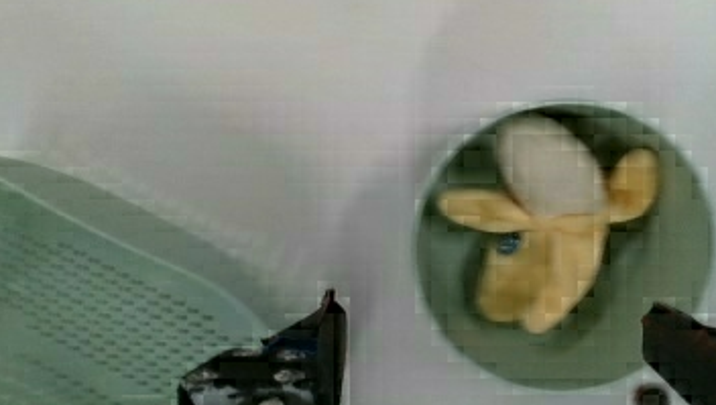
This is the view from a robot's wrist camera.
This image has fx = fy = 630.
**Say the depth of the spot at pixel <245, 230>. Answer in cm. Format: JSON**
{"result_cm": 28.8}

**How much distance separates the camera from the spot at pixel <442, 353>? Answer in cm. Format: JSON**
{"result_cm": 29.0}

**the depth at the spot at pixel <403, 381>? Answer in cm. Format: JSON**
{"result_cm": 28.9}

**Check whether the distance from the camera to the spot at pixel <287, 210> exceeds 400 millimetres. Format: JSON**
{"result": false}

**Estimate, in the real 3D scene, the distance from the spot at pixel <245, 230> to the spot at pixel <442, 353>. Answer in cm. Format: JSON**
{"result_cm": 10.7}

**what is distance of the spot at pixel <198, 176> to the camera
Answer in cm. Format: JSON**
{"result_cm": 28.8}

